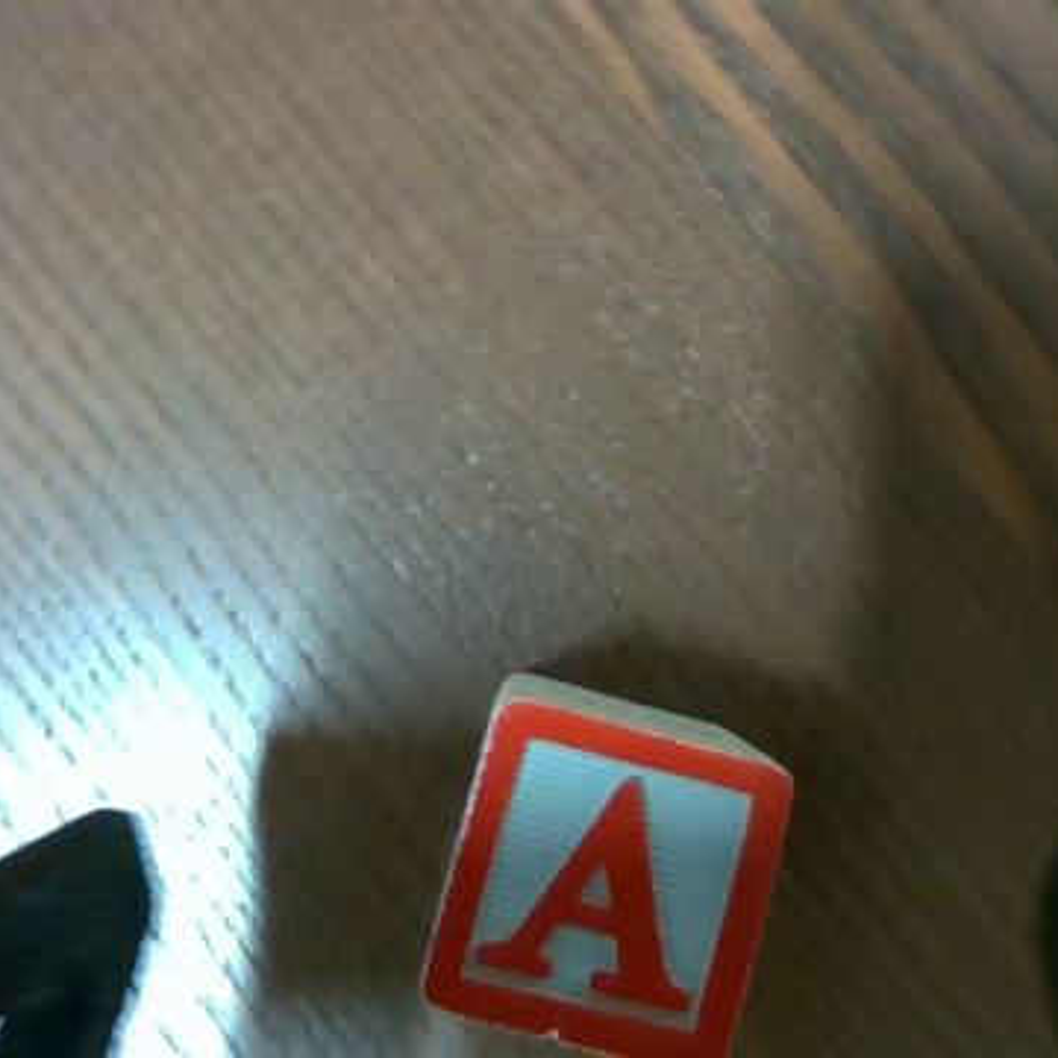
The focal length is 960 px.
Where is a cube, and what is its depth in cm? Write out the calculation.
Location: (598, 930)
Edge pixels: (459, 835), (763, 914)
Apparent span = sqrt((763 - 459)^2 + (914 - 835)^2) = 314 px
True span ≈ 3.0 cm
Distance from the camera = focal length * true span / apparent span = 960 * 3.0 / 314 = 9.2 cm
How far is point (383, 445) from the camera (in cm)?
12.2
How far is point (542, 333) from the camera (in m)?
0.12
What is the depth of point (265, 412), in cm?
12.2
